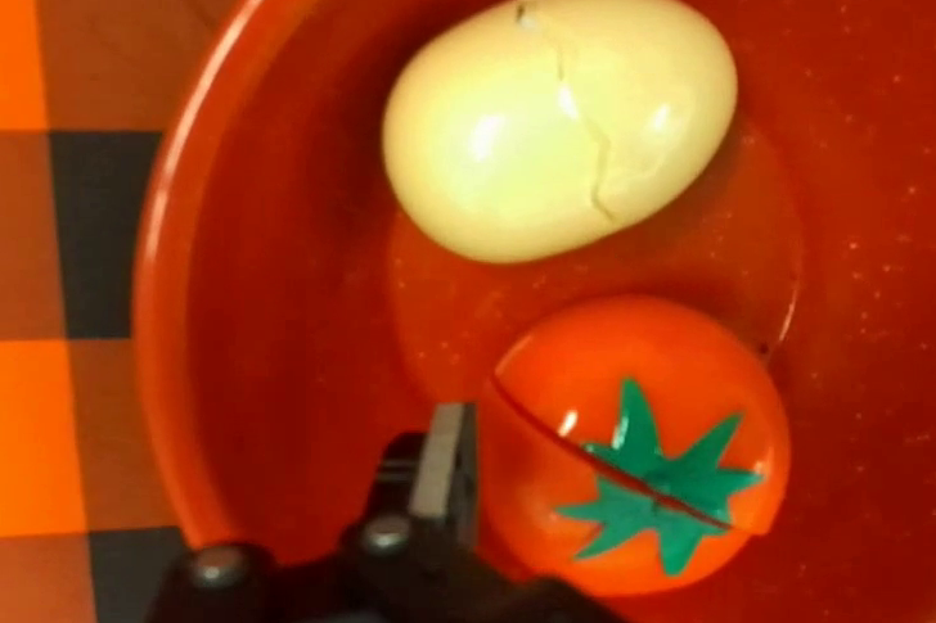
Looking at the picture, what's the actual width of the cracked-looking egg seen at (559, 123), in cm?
4.3 cm.
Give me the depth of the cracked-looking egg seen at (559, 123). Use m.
0.155 m.
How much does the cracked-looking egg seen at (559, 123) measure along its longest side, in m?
0.064 m.
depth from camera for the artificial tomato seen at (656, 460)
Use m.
0.168 m.
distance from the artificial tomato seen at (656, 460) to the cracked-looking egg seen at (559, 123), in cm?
6.1 cm.
